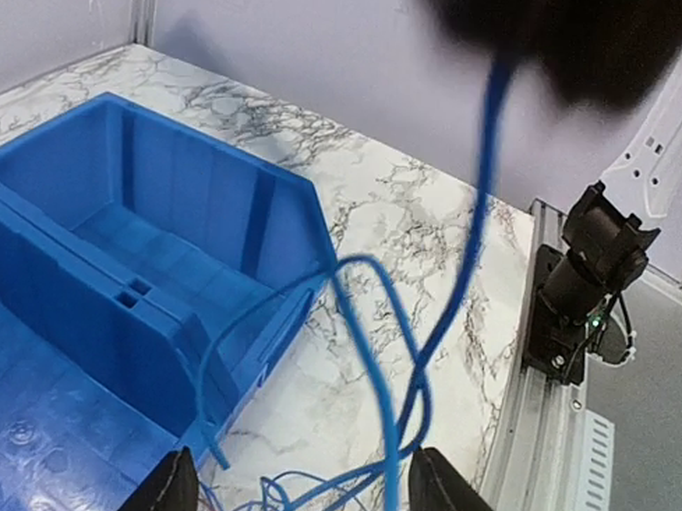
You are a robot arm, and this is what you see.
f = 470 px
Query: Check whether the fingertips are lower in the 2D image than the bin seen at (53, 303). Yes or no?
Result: Yes
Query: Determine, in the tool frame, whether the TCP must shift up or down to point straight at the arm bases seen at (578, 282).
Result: Down
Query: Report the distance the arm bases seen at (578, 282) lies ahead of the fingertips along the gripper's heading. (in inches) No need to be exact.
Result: 11in
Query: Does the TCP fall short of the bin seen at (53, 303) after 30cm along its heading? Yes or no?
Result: No
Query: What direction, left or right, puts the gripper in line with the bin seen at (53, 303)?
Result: Left
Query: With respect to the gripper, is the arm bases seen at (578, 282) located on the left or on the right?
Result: Right
